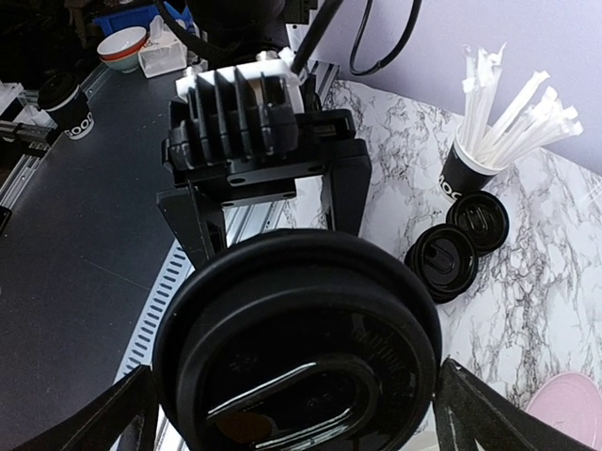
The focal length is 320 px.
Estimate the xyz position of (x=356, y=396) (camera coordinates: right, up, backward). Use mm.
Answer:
(17, -45, -75)

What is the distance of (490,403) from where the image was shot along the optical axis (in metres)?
0.063

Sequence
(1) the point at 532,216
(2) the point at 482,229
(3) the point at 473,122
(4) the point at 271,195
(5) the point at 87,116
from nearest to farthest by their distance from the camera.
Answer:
(4) the point at 271,195
(3) the point at 473,122
(2) the point at 482,229
(1) the point at 532,216
(5) the point at 87,116

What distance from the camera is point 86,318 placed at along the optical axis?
14.60 inches

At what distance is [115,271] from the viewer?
1.329 feet

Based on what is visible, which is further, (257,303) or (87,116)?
(87,116)

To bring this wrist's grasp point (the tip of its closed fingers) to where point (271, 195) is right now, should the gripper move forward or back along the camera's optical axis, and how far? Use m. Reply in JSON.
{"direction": "forward", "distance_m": 0.106}

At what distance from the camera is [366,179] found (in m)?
0.152

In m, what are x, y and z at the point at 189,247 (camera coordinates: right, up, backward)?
(-0.050, -0.012, -0.152)

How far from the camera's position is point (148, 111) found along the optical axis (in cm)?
55.4

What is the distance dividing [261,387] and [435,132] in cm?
57.1

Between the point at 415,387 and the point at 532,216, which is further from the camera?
the point at 532,216

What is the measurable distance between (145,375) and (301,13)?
23.8cm

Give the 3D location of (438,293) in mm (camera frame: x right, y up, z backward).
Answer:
(174, -84, -356)

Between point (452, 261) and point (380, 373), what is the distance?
1.160ft

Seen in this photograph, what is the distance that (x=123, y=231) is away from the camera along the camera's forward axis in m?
0.434

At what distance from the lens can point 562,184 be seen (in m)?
0.490

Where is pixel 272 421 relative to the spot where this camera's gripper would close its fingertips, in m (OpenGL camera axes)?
(-0.007, 0.000, 0.020)

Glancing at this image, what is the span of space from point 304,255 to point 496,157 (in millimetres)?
374

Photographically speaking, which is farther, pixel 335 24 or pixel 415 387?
pixel 335 24

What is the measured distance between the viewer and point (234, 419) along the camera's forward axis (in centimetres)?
7.2

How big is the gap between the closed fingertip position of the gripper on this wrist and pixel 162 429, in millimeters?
331

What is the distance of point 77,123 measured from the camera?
49.8cm

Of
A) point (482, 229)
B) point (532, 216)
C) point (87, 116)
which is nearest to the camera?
point (482, 229)

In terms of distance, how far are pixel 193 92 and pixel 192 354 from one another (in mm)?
67

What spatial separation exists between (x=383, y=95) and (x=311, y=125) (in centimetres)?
49.8

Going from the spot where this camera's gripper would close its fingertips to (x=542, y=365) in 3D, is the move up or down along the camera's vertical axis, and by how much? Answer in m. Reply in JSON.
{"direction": "down", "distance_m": 0.152}
